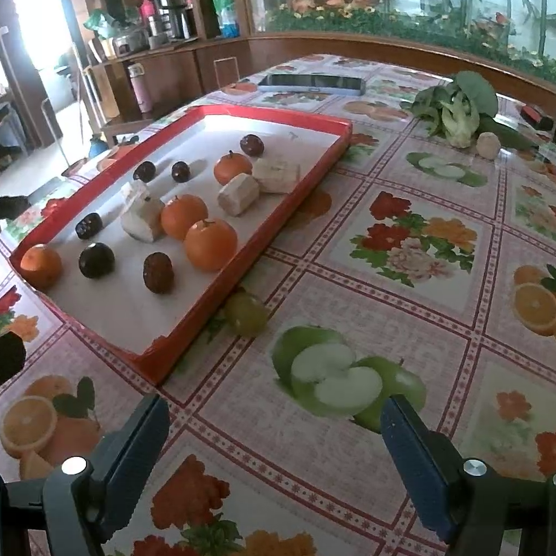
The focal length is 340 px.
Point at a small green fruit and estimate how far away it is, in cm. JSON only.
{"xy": [245, 313], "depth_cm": 18.5}
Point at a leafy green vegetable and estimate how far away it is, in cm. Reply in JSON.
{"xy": [458, 103], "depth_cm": 30.8}
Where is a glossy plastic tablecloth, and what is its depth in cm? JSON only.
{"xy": [411, 294], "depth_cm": 19.8}
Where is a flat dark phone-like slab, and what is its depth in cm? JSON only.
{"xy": [311, 84], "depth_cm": 43.5}
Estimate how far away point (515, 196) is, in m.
0.251
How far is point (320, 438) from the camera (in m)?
0.154
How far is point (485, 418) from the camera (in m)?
0.146
